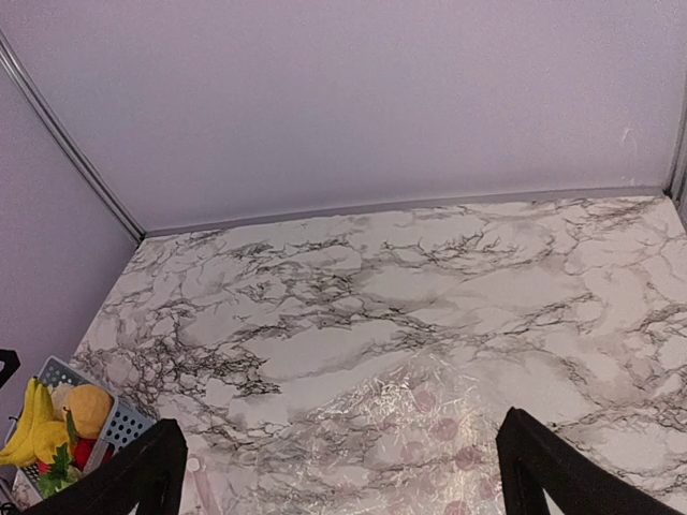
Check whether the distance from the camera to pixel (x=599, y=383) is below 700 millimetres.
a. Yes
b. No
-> a. Yes
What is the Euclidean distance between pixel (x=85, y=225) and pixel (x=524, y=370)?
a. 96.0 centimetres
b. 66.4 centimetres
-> a. 96.0 centimetres
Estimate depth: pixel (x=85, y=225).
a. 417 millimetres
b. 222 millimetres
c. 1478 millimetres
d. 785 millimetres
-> d. 785 millimetres
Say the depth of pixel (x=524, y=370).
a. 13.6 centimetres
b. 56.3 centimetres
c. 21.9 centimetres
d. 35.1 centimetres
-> d. 35.1 centimetres
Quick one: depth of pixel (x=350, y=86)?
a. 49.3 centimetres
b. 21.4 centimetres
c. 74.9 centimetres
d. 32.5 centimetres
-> a. 49.3 centimetres
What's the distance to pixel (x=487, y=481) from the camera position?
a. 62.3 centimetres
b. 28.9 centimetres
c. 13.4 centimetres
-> b. 28.9 centimetres
